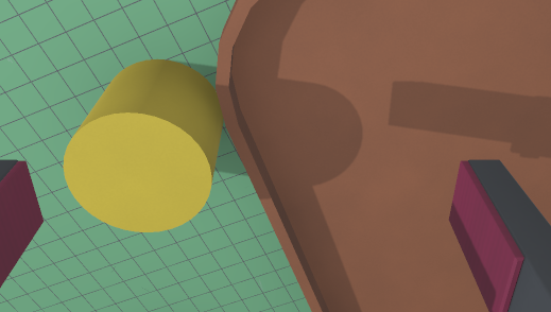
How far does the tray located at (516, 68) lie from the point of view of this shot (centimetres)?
20.6
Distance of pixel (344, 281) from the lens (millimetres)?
272
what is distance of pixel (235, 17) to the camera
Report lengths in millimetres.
180
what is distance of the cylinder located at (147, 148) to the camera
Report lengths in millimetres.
175
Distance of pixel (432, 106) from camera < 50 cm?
Yep
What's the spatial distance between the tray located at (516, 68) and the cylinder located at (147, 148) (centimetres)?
15.3
